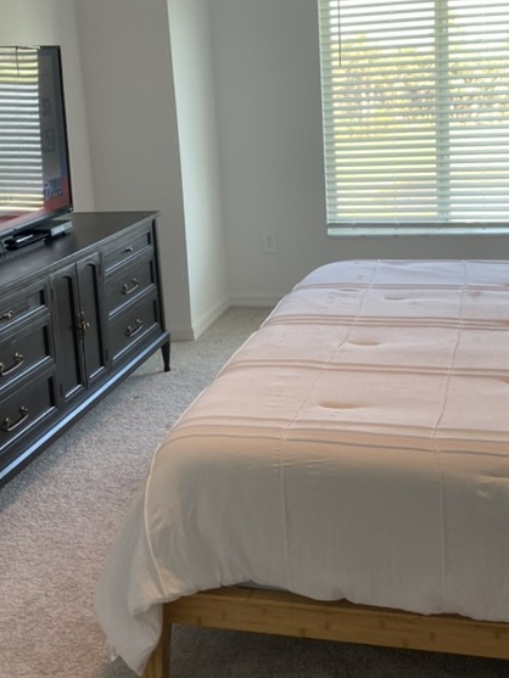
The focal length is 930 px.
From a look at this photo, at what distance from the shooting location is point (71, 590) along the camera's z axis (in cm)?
283

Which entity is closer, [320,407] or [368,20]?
[320,407]

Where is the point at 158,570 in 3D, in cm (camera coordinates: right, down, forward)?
(-22, 53, 220)

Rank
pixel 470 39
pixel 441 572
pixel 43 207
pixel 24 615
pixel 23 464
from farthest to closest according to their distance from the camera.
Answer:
1. pixel 470 39
2. pixel 43 207
3. pixel 23 464
4. pixel 24 615
5. pixel 441 572

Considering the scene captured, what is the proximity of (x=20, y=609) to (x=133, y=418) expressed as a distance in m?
1.40

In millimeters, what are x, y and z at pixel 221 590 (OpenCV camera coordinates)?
(-79, 587, 2255)

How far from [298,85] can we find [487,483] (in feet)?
12.6

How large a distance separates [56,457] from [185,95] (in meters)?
2.26

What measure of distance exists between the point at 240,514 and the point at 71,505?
1.34 metres

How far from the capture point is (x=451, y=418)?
87.1 inches

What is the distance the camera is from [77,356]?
3.71m

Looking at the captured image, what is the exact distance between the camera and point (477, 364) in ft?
8.52

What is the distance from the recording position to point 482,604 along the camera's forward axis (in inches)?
81.0

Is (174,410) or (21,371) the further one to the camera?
(174,410)

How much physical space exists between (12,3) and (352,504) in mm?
3163

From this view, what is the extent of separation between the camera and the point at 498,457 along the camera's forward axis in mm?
2048

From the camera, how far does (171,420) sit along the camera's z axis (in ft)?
13.2

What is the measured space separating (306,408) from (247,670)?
2.22 ft

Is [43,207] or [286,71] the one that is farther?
[286,71]

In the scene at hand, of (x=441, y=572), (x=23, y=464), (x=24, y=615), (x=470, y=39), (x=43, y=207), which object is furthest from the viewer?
(x=470, y=39)

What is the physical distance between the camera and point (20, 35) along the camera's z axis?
14.1 ft

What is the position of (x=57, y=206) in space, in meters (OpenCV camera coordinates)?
(-0.88, -0.60, 4.14)

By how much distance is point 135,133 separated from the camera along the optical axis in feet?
16.3
